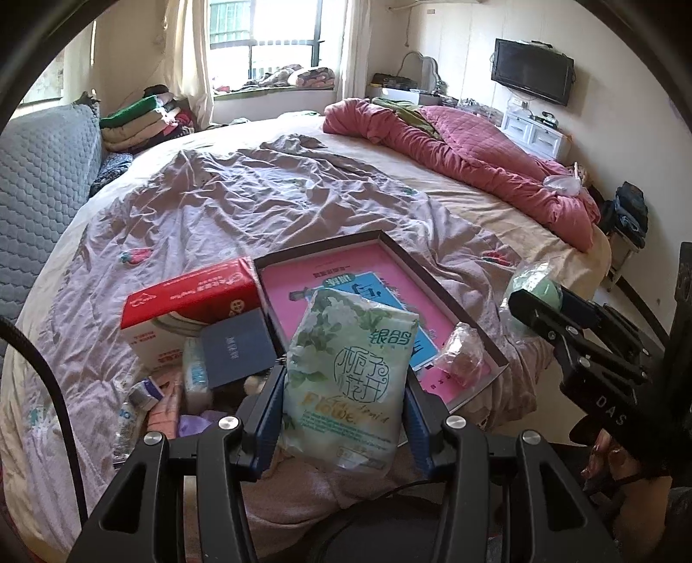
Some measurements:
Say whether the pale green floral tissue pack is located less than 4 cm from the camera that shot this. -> Nope.
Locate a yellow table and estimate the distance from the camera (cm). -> Not visible.
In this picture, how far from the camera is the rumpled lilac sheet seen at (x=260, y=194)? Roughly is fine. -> 59 cm.
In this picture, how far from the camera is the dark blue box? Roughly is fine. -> 24 cm.
